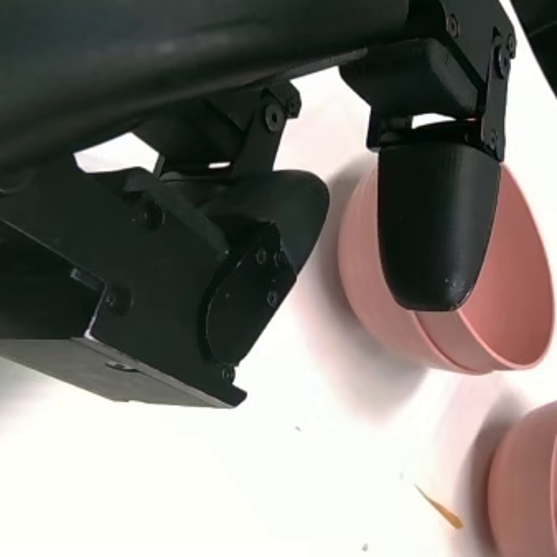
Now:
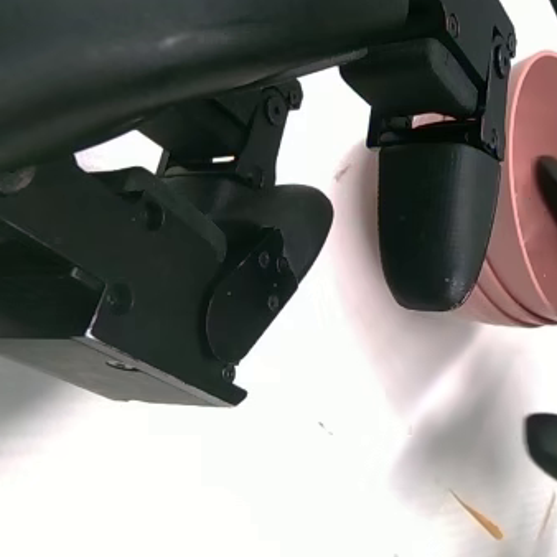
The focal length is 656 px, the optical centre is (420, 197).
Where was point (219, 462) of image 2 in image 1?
[203, 467]
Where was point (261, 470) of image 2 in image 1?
[241, 474]
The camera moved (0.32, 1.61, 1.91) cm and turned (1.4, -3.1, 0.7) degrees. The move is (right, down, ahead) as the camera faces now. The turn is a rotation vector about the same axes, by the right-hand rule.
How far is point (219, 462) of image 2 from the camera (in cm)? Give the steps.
In image 1: (203, 467)
Lens distortion: small
With the camera's turn undone = (203, 467) rotated by (-1.4, 3.1, -0.7) degrees = (243, 484)
Shift in x = 243 - 219 = 24 px
Pixels from centre = 243 - 420 = -177 px
Depth = (focal length * move right - pixels from centre * move ahead) / shift = (656 * 0.32 - (-177) * 1.91) / 24 = (209.92 - (-338.07)) / 24 = 547.99 / 24 = 22.8 cm
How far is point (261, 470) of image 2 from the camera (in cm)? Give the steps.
In image 1: (241, 474)
Lens distortion: small
With the camera's turn undone = (241, 474) rotated by (-1.4, 3.1, -0.7) degrees = (280, 491)
Shift in y = 491 - 470 = 21 px
Pixels from centre = 491 - 197 = 294 px
Depth = (focal length * move down - pixels from centre * move ahead) / shift = (656 * 1.61 - 294 * 1.91) / 21 = (1056.16 - 561.54) / 21 = 494.62 / 21 = 23.6 cm
